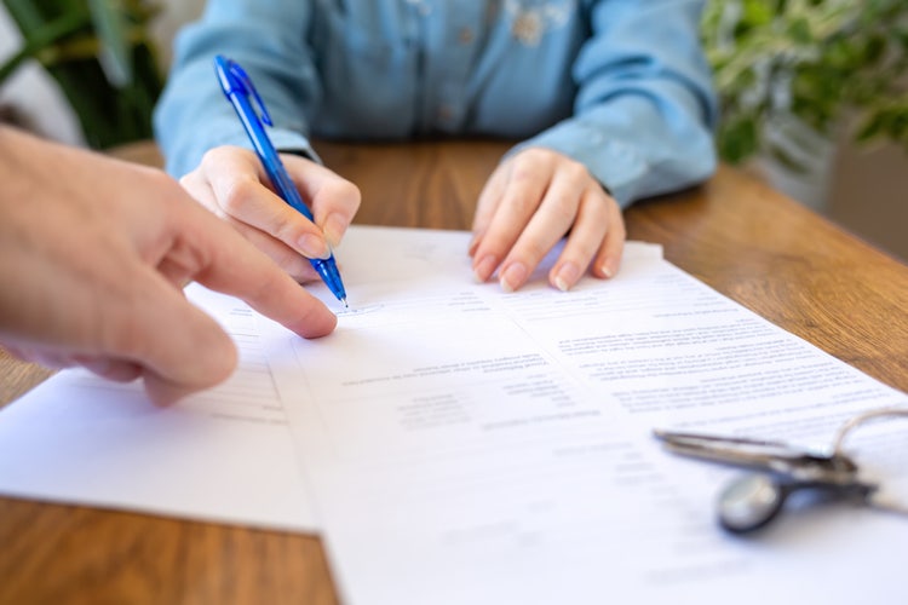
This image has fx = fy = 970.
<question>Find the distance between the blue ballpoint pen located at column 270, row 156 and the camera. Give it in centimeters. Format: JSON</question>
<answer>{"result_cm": 45.1}</answer>
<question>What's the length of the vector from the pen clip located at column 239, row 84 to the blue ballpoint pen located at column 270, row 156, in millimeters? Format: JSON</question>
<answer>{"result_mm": 47}</answer>
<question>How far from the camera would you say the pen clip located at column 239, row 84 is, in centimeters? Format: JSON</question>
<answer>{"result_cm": 47.0}</answer>
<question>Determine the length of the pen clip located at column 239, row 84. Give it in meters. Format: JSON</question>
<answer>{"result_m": 0.043}</answer>
